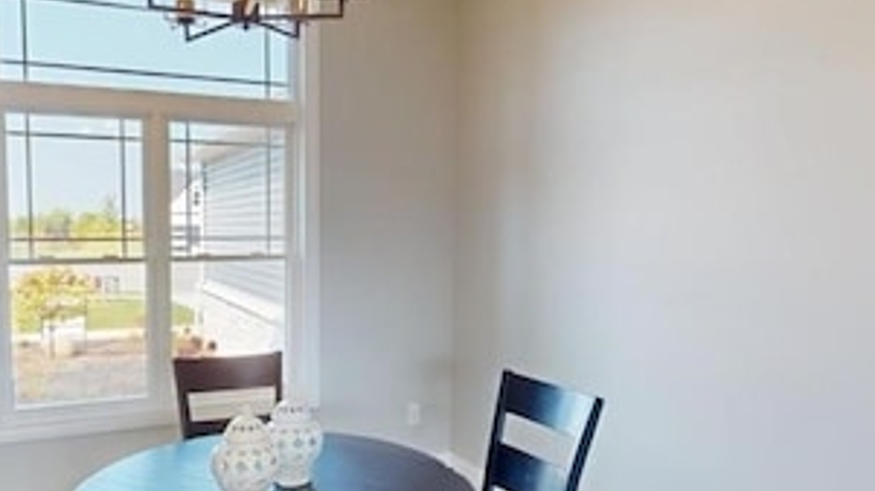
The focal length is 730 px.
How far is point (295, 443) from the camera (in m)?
1.837
